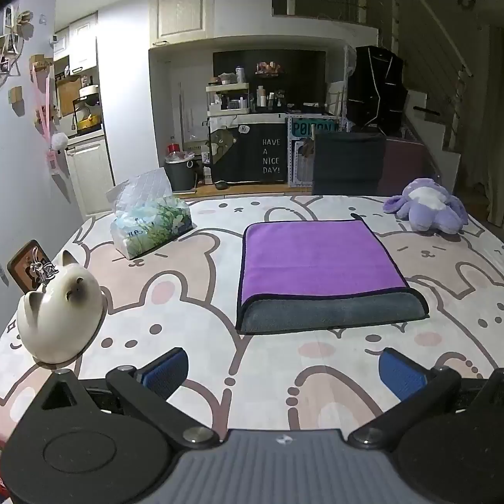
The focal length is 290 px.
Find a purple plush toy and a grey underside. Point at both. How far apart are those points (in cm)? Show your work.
Purple plush toy: at (425, 202), depth ≈ 64.3 cm
Grey underside: at (265, 315), depth ≈ 39.7 cm
Difference across the image ≈ 45.3 cm
Depth difference = 64.3 - 39.7 = 24.6 cm
Straight-line distance = √(difference across the image² + depth difference²) = √(45.3² + 24.6²) = 51.5 cm
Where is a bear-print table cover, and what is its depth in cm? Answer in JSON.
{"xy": [175, 296], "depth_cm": 45.7}
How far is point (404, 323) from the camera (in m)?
0.414
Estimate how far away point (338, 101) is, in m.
1.871
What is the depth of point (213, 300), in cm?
45.3
